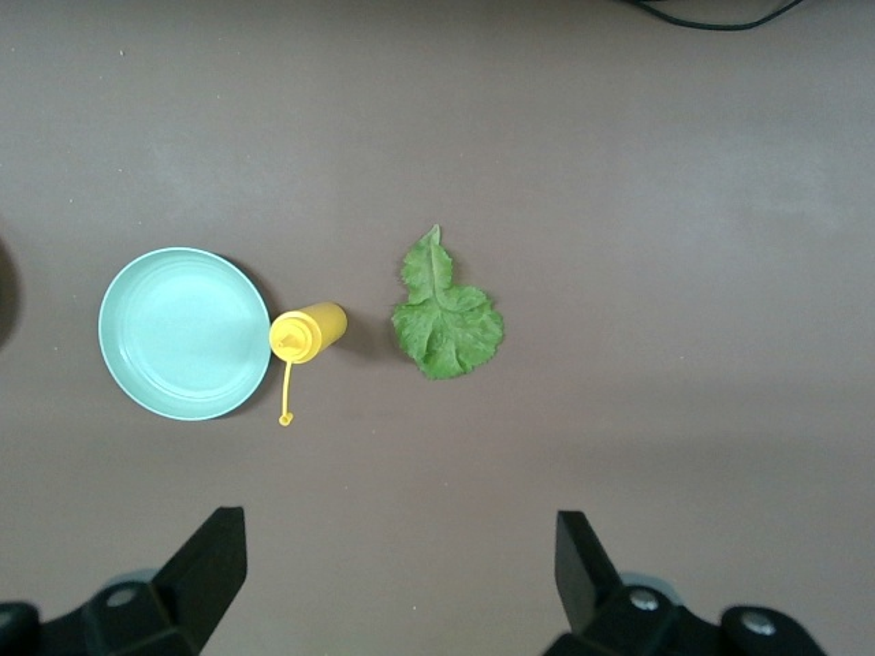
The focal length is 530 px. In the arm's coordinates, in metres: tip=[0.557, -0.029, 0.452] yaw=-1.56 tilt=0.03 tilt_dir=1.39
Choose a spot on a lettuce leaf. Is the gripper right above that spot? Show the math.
Lettuce leaf: pixel (447, 324)
Where the gripper would land: (439, 340)
Gap right in the image ≈ 0.010 m
Gap up in the image ≈ 0.018 m
Image right, in the arm's axes = (cos(yaw), sin(yaw)) = (cos(-1.56), sin(-1.56)) = (0.011, -1.000)
Image up, in the arm's axes = (-sin(yaw), cos(yaw)) = (1.000, 0.011)
Move = gap right × image right + gap up × image up = 0.010 × (0.011, -1.000) + 0.018 × (1.000, 0.011) = (0.018, -0.010) m
Goal = tip + move = (0.557, -0.029) + (0.018, -0.010) = (0.575, -0.039) m
Distance to move = √(0.018² + (-0.010)²) = 0.021 m
Lined up (within 0.02 m)? 0.021 ≥ 0.02, so no
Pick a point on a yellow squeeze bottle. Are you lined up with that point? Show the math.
Yellow squeeze bottle: pixel (302, 334)
Where the gripper would land: (439, 340)
Gap right in the image ≈ -0.116 m
Gap up in the image ≈ 0.024 m
Image right, in the arm's axes = (cos(yaw), sin(yaw)) = (cos(-1.56), sin(-1.56)) = (0.011, -1.000)
Image up, in the arm's axes = (-sin(yaw), cos(yaw)) = (1.000, 0.011)
Move = gap right × image right + gap up × image up = -0.116 × (0.011, -1.000) + 0.024 × (1.000, 0.011) = (0.023, 0.116) m
Goal = tip + move = (0.557, -0.029) + (0.023, 0.116) = (0.580, 0.087) m
Distance to move = √(0.023² + 0.116²) = 0.118 m
Lined up (within 0.02 m)? 0.118 ≥ 0.02, so no
